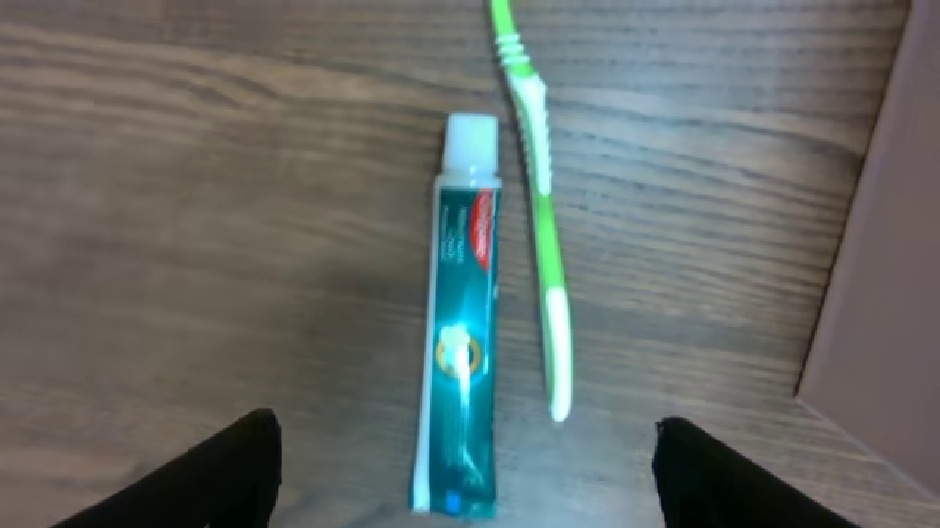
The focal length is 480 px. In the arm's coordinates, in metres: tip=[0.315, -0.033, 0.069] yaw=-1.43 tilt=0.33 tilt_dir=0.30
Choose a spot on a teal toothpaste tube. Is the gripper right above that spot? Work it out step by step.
Teal toothpaste tube: pixel (458, 314)
Where the gripper would land: (479, 345)
Error right in the image ≈ -0.007 m
Error up in the image ≈ 0.011 m
Image right, in the arm's axes = (cos(yaw), sin(yaw)) = (cos(-1.43), sin(-1.43)) = (0.140, -0.990)
Image up, in the arm's axes = (-sin(yaw), cos(yaw)) = (0.990, 0.140)
Move = error right × image right + error up × image up = -0.007 × (0.140, -0.990) + 0.011 × (0.990, 0.140) = (0.010, 0.008) m
Goal = tip + move = (0.315, -0.033) + (0.010, 0.008) = (0.325, -0.025) m
Length of the move = √(0.010² + 0.008²) = 0.013 m
Lined up (within 0.02 m)? 0.013 < 0.02, so yes
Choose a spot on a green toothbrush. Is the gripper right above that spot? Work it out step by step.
Green toothbrush: pixel (536, 192)
Where the gripper would land: (479, 345)
Error right in the image ≈ 0.017 m
Error up in the image ≈ 0.049 m
Image right, in the arm's axes = (cos(yaw), sin(yaw)) = (cos(-1.43), sin(-1.43)) = (0.140, -0.990)
Image up, in the arm's axes = (-sin(yaw), cos(yaw)) = (0.990, 0.140)
Move = error right × image right + error up × image up = 0.017 × (0.140, -0.990) + 0.049 × (0.990, 0.140) = (0.051, -0.010) m
Goal = tip + move = (0.315, -0.033) + (0.051, -0.010) = (0.366, -0.043) m
Length of the move = √(0.051² + (-0.010)²) = 0.052 m
Lined up (within 0.02 m)? 0.052 ≥ 0.02, so no
